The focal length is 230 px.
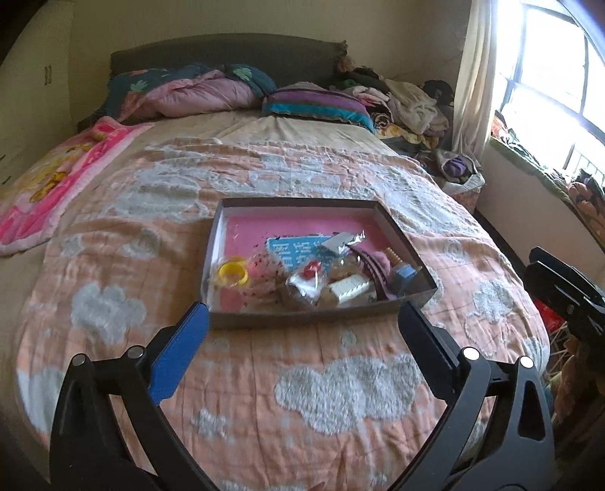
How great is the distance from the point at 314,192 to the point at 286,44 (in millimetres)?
1821

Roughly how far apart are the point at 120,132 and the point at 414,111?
6.033 feet

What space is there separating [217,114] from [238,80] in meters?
0.230

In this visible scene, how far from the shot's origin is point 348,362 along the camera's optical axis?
237mm

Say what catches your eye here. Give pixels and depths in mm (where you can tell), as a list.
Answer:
- yellow ring (233, 274)
- blue card (299, 249): 357 mm

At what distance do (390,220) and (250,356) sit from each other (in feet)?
1.068

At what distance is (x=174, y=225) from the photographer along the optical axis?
1.177 ft

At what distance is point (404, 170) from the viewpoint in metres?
0.728

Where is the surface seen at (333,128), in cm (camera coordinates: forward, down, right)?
(102.5, -53.8, 15.1)

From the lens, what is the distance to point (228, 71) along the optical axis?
101.9cm

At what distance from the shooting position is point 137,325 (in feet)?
0.711

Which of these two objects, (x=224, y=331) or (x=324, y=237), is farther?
(x=324, y=237)

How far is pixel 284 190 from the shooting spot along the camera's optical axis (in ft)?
1.638

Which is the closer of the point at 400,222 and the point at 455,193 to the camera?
the point at 400,222

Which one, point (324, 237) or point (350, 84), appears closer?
point (324, 237)

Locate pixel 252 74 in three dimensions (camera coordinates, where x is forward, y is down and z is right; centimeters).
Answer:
(103.7, -92.4, -27.6)

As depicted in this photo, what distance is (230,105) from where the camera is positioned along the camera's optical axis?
109.4 cm

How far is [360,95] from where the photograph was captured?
1387 mm
